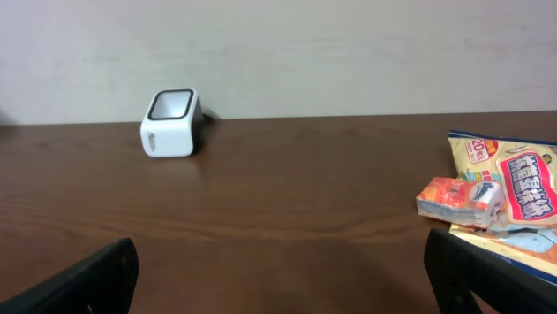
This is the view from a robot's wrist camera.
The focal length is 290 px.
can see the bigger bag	Yep
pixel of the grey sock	Not found
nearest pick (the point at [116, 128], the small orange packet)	small orange packet
